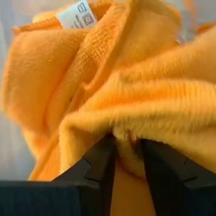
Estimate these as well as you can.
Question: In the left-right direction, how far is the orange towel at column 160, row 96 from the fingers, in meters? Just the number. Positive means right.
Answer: 0.012

